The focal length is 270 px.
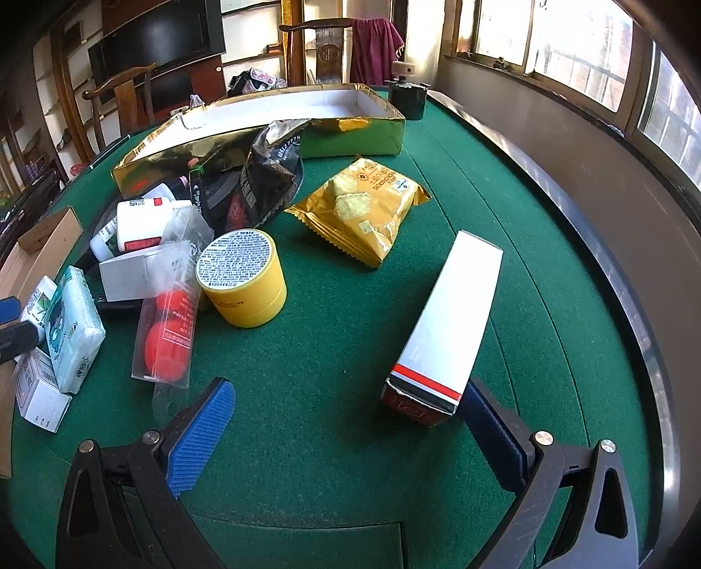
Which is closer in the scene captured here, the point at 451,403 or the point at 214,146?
the point at 451,403

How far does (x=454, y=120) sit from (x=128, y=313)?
0.500 m

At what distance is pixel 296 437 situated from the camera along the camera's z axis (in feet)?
0.337

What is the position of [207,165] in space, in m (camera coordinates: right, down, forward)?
(-0.140, -0.138, 0.220)

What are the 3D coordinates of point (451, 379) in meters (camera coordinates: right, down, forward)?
(0.038, 0.028, 0.088)

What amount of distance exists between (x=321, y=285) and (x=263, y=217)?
4.9cm

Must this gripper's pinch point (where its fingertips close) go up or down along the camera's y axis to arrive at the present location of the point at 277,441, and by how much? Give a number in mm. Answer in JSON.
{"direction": "down", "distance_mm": 23}

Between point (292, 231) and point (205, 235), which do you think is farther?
point (292, 231)

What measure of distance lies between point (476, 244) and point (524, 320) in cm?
5.6

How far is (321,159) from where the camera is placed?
9.30 inches

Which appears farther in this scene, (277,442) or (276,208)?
(276,208)

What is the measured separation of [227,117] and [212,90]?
1.945m

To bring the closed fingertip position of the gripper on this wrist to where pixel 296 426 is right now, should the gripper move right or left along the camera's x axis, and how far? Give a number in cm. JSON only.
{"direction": "left", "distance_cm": 2.2}

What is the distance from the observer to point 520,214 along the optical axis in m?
0.194

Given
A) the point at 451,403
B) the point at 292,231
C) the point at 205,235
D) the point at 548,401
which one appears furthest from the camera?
the point at 292,231

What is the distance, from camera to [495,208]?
196mm

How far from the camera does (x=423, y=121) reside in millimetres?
328

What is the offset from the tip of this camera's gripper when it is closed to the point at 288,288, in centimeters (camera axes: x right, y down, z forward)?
(-3.3, -4.4, 1.7)

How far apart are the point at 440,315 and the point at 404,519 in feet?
0.286

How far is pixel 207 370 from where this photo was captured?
0.118m

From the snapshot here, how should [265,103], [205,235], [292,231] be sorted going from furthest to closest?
[265,103] > [292,231] > [205,235]

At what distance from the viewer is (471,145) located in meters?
0.282

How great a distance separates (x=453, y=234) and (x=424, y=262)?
0.040 metres

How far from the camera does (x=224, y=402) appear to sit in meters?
0.097

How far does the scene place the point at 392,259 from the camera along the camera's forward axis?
0.520 ft

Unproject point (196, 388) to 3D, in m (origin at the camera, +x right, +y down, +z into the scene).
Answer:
(-0.073, 0.042, 0.113)

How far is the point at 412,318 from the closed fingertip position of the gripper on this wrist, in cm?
4.4
